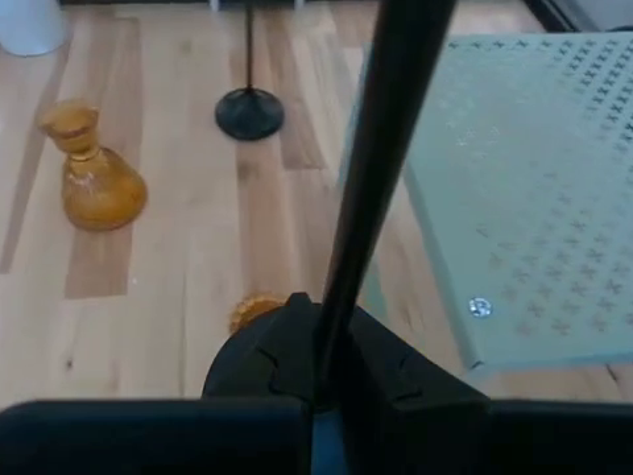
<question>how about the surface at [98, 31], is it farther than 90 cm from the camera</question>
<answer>No.</answer>
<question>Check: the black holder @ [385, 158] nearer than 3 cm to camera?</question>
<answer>No.</answer>
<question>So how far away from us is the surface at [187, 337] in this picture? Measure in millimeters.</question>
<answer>296 mm.</answer>
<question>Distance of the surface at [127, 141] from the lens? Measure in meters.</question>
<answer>0.389 m.</answer>
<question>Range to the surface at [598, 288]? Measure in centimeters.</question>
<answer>19.3 cm.</answer>
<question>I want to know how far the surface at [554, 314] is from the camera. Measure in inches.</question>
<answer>7.2 in.</answer>
